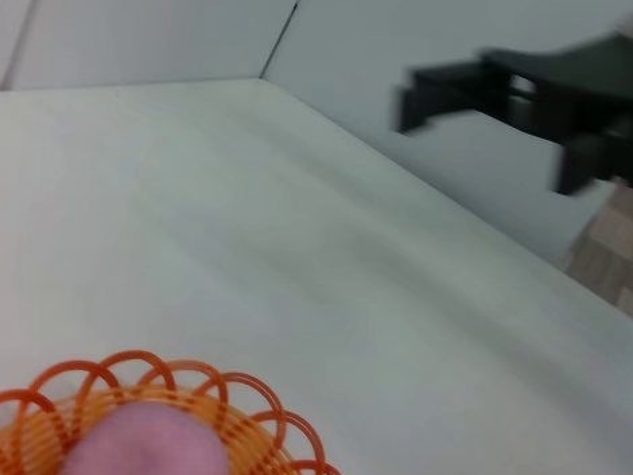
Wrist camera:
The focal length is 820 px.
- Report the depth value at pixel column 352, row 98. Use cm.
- Looks like 85.4 cm.
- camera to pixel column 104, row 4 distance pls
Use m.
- Looks like 0.584 m.
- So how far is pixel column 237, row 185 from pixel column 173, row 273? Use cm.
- My estimate is 16.4 cm.
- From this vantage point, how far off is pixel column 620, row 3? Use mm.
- Pixel column 620, row 3 sits about 726 mm away.
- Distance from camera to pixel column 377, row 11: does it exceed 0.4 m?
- yep
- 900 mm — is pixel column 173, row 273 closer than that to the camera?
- yep
